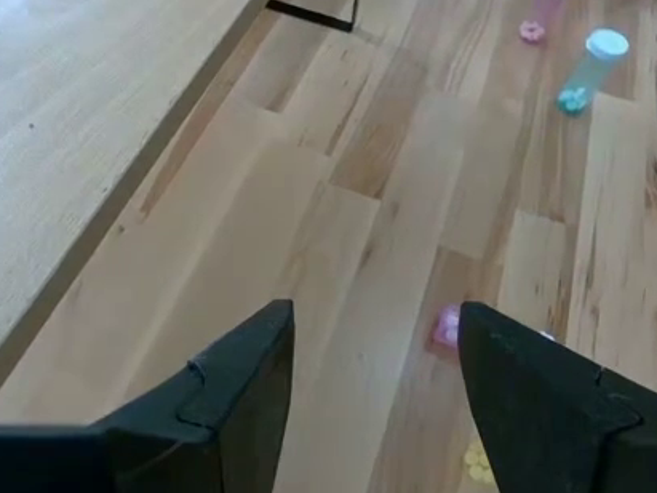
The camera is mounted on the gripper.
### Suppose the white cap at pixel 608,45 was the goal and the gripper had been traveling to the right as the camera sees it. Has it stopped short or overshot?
stopped short

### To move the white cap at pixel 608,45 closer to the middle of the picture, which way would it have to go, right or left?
left

